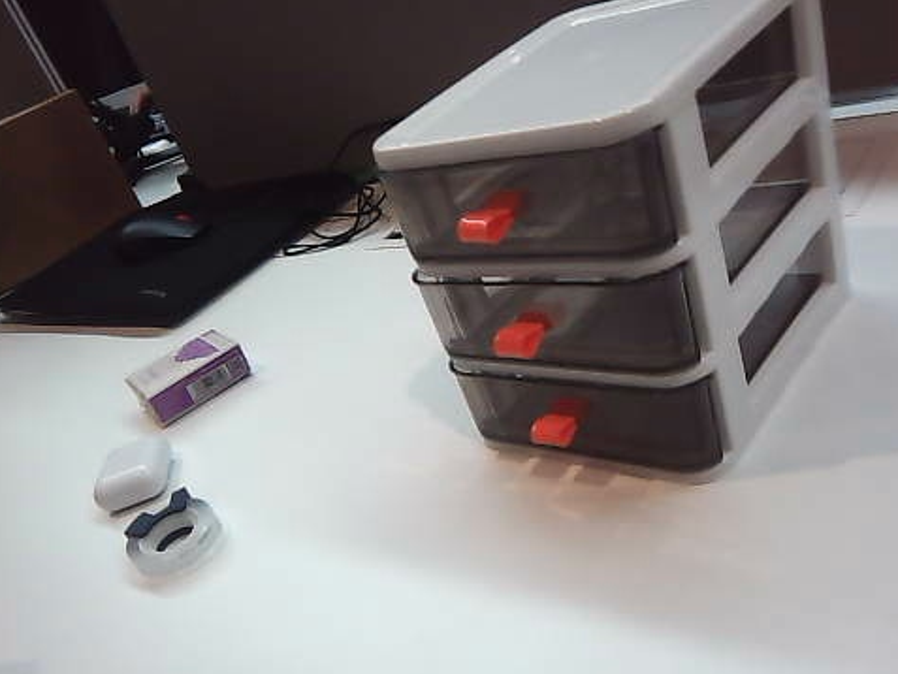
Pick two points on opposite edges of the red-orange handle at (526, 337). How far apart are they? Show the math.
Real span: about 2.1 cm
Edges: (494, 337), (545, 337)
Span in the image = 545 - 494 = 51 px
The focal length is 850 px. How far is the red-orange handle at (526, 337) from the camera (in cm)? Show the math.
Distance = focal length * real span / span in the image = 850 * 2.1 / 51 = 35.0 cm
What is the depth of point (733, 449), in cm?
35.7
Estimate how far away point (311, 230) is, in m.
0.843
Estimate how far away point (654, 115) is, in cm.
28.2
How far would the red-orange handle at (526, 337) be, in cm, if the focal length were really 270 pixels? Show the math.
Distance = focal length * real span / span in the image = 270 * 2.1 / 51 = 11.1 cm
